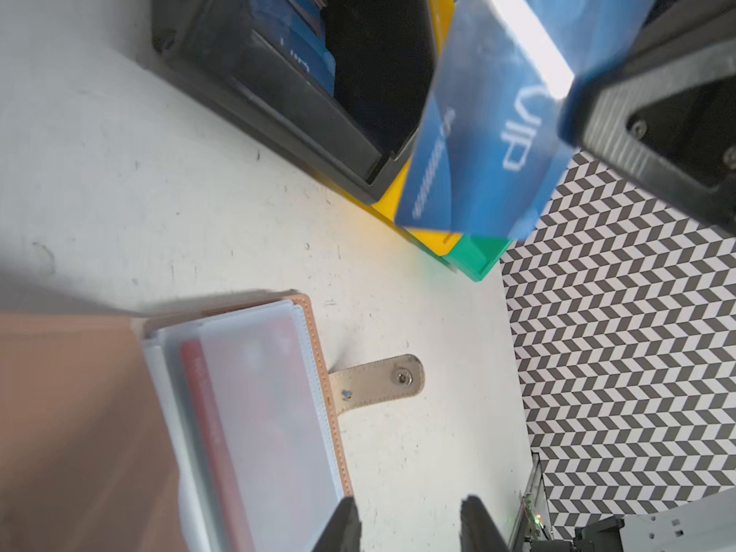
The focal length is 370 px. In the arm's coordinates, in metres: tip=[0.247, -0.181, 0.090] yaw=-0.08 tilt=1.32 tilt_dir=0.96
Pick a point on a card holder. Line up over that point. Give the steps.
Card holder: pixel (35, 428)
Where the gripper would land: (198, 507)
Offset right in the picture ≈ -0.051 m
Offset up in the picture ≈ 0.016 m
Picture right, in the arm's axes = (cos(yaw), sin(yaw)) = (cos(-0.08), sin(-0.08)) = (0.997, -0.080)
Picture up, in the arm's axes = (-sin(yaw), cos(yaw)) = (0.080, 0.997)
Move = offset right · picture right + offset up · picture up = -0.051 · (0.997, -0.080) + 0.016 · (0.080, 0.997) = (-0.050, 0.020) m
Target = tip + move = (0.247, -0.181) + (-0.050, 0.020) = (0.197, -0.161) m
Length of the move = √((-0.050)² + 0.020²) = 0.054 m
Lined up before moving (within 0.02 m)? 0.054 ≥ 0.02, so no
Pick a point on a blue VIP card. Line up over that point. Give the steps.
Blue VIP card: pixel (480, 131)
Where the gripper would land: (198, 507)
Offset right in the picture ≈ -0.025 m, ignoring height (the point only appears right of the landing spot because of the viewpoint)
Offset up in the picture ≈ 0.082 m
Picture right, in the arm's axes = (cos(yaw), sin(yaw)) = (cos(-0.08), sin(-0.08)) = (0.997, -0.080)
Picture up, in the arm's axes = (-sin(yaw), cos(yaw)) = (0.080, 0.997)
Move = offset right · picture right + offset up · picture up = -0.025 · (0.997, -0.080) + 0.082 · (0.080, 0.997) = (-0.018, 0.084) m
Target = tip + move = (0.247, -0.181) + (-0.018, 0.084) = (0.229, -0.097) m
Length of the move = √((-0.018)² + 0.084²) = 0.086 m
Lined up before moving (within 0.02 m)? 0.086 ≥ 0.02, so no
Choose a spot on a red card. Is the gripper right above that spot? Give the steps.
Red card: pixel (236, 428)
Where the gripper would land: (198, 507)
Offset right in the picture ≈ 0.006 m
Offset up in the picture ≈ 0.025 m
Picture right, in the arm's axes = (cos(yaw), sin(yaw)) = (cos(-0.08), sin(-0.08)) = (0.997, -0.080)
Picture up, in the arm's axes = (-sin(yaw), cos(yaw)) = (0.080, 0.997)
Move = offset right · picture right + offset up · picture up = 0.006 · (0.997, -0.080) + 0.025 · (0.080, 0.997) = (0.008, 0.024) m
Target = tip + move = (0.247, -0.181) + (0.008, 0.024) = (0.255, -0.157) m
Length of the move = √(0.008² + 0.024²) = 0.025 m
Lined up (within 0.02 m)? 0.025 ≥ 0.02, so no
